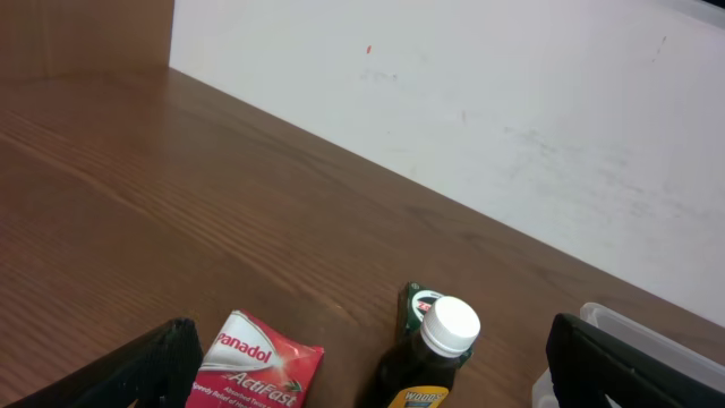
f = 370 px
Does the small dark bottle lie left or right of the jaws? Right
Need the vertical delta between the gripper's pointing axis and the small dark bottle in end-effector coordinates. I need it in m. Down 0.117 m
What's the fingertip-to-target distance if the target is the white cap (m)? About 0.123 m
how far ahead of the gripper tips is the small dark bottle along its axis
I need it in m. About 0.078 m
